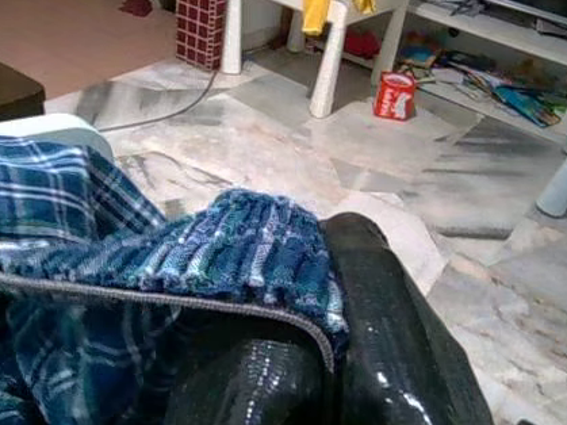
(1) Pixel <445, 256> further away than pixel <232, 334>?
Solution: yes
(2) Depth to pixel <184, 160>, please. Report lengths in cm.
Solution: 150 centimeters
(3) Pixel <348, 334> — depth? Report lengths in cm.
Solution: 6 centimeters
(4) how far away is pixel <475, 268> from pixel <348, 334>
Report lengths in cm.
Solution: 134 centimeters
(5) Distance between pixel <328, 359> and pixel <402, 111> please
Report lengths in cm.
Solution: 186 centimeters
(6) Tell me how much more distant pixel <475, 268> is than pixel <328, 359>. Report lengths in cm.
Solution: 126 centimeters
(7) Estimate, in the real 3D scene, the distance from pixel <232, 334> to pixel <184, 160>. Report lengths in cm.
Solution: 147 centimeters
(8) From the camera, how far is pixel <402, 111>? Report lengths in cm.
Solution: 184 centimeters
